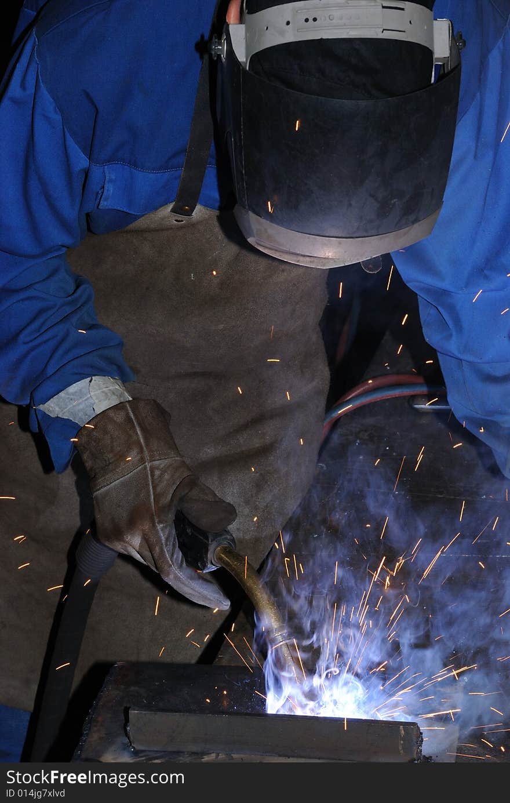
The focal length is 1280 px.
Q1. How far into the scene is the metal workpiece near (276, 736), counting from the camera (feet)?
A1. 3.6 ft

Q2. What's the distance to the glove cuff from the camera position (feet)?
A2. 4.4 ft

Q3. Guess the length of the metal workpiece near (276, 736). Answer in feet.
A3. 0.8 ft

